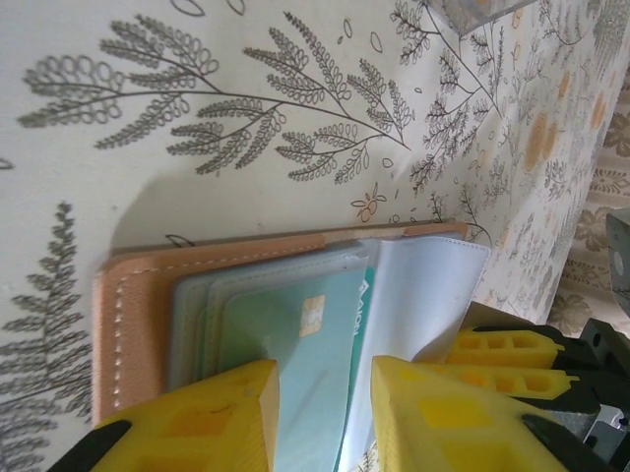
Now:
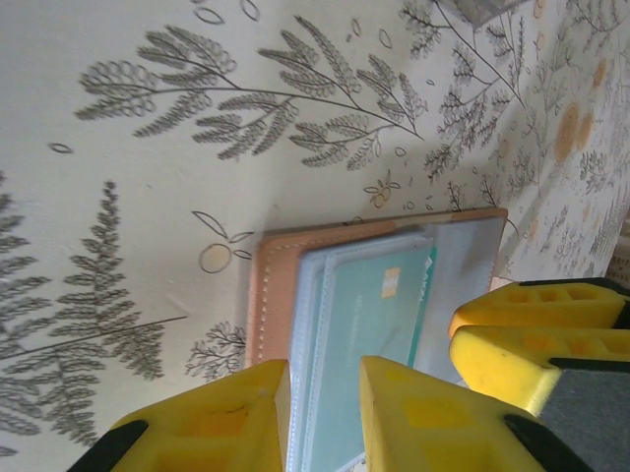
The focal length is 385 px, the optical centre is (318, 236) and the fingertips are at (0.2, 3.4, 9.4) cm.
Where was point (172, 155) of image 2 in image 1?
[142, 170]
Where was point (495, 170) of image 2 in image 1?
[474, 180]
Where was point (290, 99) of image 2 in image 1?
[277, 106]
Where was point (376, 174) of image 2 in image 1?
[364, 187]
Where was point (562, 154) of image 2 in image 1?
[531, 163]
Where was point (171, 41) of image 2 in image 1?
[142, 34]
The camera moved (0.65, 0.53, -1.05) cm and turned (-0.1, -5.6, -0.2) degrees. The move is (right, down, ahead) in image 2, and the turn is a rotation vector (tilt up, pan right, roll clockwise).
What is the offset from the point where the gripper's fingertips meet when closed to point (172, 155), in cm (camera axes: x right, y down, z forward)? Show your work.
In image 1: (142, 170)
Lens distortion: small
With the camera's turn undone = (142, 170) rotated by (0.1, 5.6, 0.2) degrees = (186, 171)
Parallax in y = 171 - 155 = 16 px
Pixels from centre = 171 - 236 = -65 px
Depth = (focal length * move down - pixels from centre * move ahead) / parallax = (385 * 0.53 - (-65) * (-1.05)) / 16 = (204.05 - 68.25) / 16 = 135.8 / 16 = 8.5 cm
Right of the camera = (x - centre x) * depth / focal length = (172 - 318) * 8.5 / 385 = -3.2 cm
Down from the camera = (y - centre y) * depth / focal length = (155 - 236) * 8.5 / 385 = -1.8 cm
From the fingertips = (right, down, depth) - fingertips = (-3.2, -1.8, 8.5) - (0.2, 3.4, 9.4) = (-3.4, -5.2, -0.9) cm
Between the fingers? no
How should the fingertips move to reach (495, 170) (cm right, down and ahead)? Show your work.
In image 1: (474, 180)
Lens distortion: small
With the camera's turn undone = (474, 180) rotated by (0.1, 5.6, 0.2) degrees = (520, 177)
Parallax in x = 520 - 495 = 25 px
Pixels from centre = 520 - 318 = 202 px
Depth = (focal length * move right - pixels from centre * move ahead) / parallax = (385 * 0.65 - 202 * (-1.05)) / 25 = (250.25 - (-212.1)) / 25 = 462.35 / 25 = 18.5 cm
Right of the camera = (x - centre x) * depth / focal length = (495 - 318) * 18.5 / 385 = 8.5 cm
Down from the camera = (y - centre y) * depth / focal length = (170 - 236) * 18.5 / 385 = -3.2 cm
From the fingertips = (right, down, depth) - fingertips = (8.5, -3.2, 18.5) - (0.2, 3.4, 9.4) = (8.3, -6.6, 9.1) cm
Between the fingers? no
